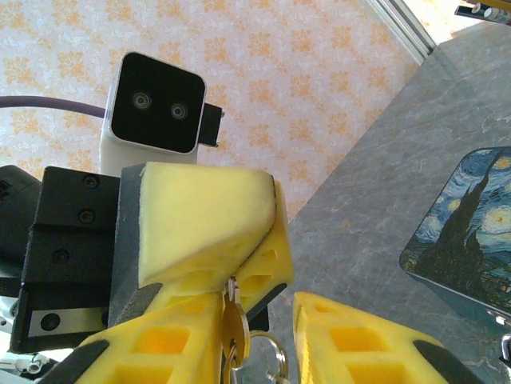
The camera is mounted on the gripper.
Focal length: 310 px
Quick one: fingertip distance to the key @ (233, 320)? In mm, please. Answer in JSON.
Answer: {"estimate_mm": 9}
